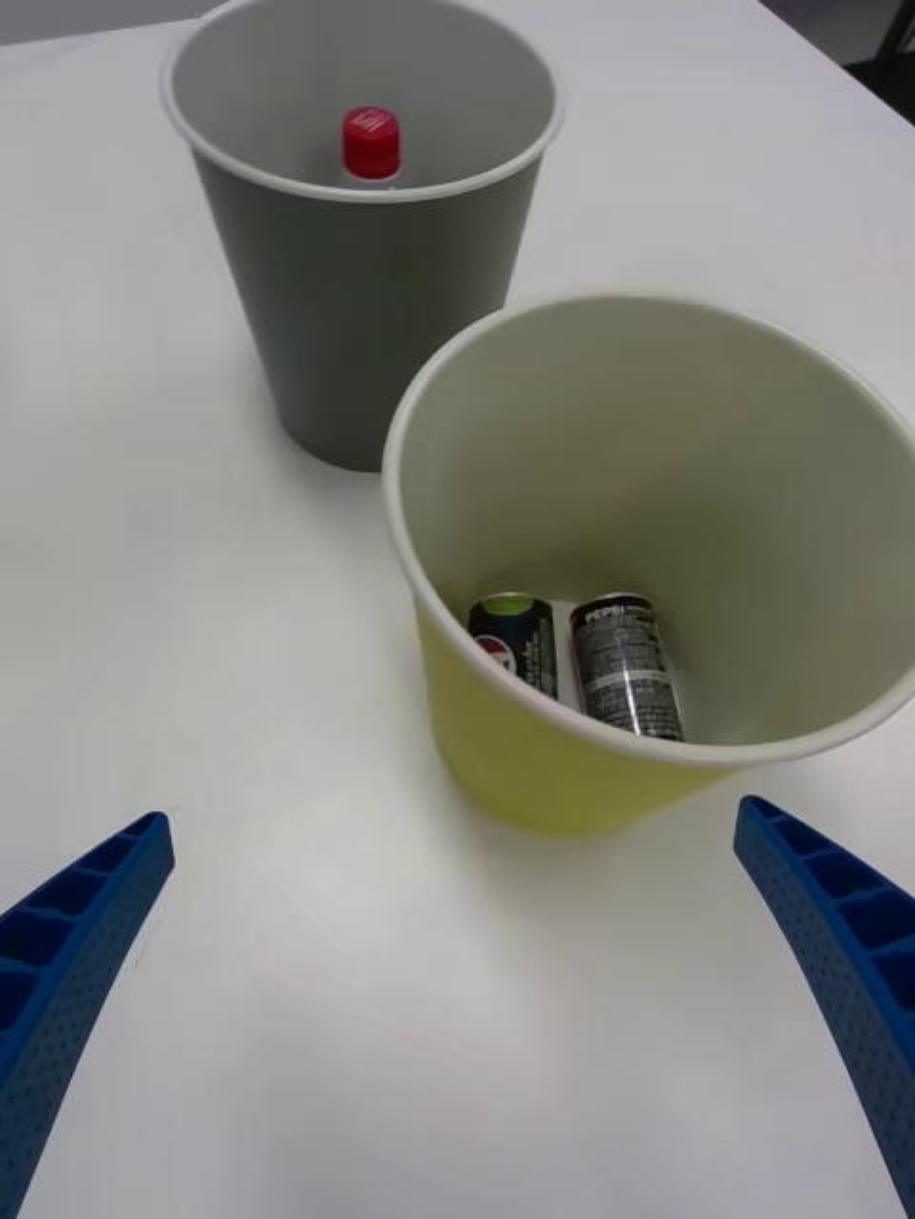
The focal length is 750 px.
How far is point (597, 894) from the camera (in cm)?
41.5
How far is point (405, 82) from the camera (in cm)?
44.2
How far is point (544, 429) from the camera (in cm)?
36.3
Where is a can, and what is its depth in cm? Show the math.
Pixel: (620, 658)
Edges: (581, 680), (667, 662)
Size in the image = sqrt((667 - 581)^2 + (680 - 662)^2) = 88 px
True size: about 4.9 cm
Distance from the camera = focal length * true size / size in the image = 750 * 4.9 / 88 = 41.8 cm
